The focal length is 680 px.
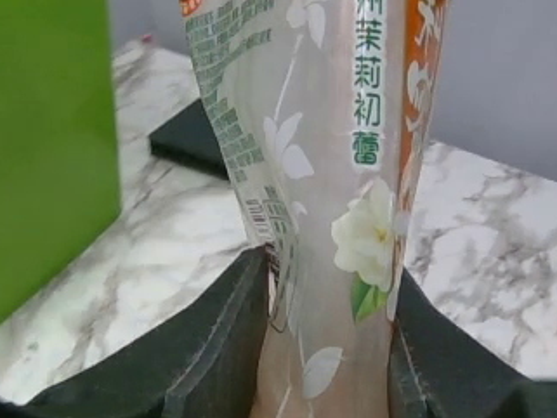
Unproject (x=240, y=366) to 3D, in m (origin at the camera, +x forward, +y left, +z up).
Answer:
(0.106, 0.006, -0.024)

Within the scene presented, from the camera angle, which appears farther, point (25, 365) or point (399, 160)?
point (25, 365)

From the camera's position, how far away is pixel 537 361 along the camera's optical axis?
1.757 feet

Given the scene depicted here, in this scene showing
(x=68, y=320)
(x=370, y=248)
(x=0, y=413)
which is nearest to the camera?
(x=0, y=413)

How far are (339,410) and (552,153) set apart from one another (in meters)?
0.73

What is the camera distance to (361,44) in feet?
0.30

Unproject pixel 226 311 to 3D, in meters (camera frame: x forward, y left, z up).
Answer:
(0.109, 0.008, -0.016)

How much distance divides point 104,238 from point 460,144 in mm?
427

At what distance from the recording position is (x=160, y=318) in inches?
22.14

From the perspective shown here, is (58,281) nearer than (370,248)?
No

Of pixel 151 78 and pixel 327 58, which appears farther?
pixel 151 78

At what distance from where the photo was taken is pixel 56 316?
1.845 ft

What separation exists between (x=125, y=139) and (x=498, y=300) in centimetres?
43.1

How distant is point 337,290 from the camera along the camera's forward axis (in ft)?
0.31

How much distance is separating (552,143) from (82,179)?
19.73 inches

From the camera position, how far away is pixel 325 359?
96 millimetres

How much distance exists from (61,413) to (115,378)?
0.01m

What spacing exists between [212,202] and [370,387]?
1.954ft

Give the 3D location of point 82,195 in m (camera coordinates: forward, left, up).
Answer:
(0.595, 0.164, 0.012)

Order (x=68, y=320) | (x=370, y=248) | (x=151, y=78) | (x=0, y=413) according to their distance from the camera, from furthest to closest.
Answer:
(x=151, y=78)
(x=68, y=320)
(x=370, y=248)
(x=0, y=413)

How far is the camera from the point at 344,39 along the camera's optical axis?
0.09 meters

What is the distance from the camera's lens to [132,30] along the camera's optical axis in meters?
0.97

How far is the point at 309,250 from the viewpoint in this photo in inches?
3.85
